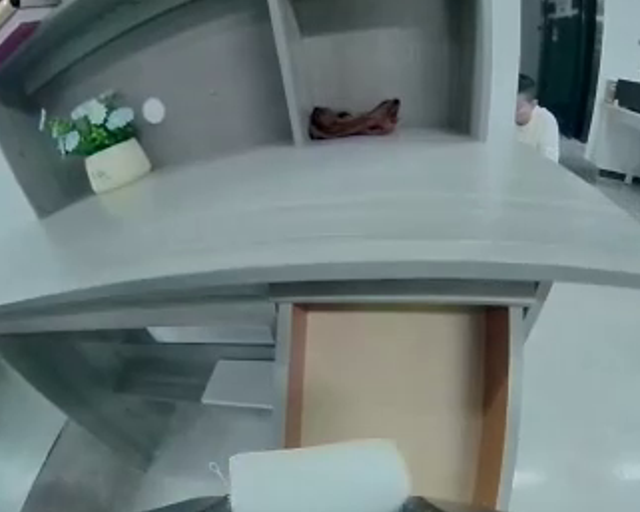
Euclidean distance the spot at pixel (318, 96) to the open desk drawer @ (397, 373) (inches): 17.6
flower pot (x, y): (110, 154)
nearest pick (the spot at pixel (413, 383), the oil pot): Oil pot not visible
real distance the spot at pixel (310, 257) to the spot at pixel (72, 475) (inches): 37.0
